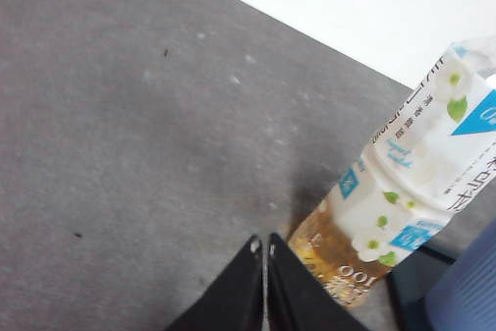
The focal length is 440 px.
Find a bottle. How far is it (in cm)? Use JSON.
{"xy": [479, 105], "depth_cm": 21.2}
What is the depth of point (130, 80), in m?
0.375
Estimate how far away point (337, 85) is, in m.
0.612
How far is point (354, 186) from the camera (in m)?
0.262
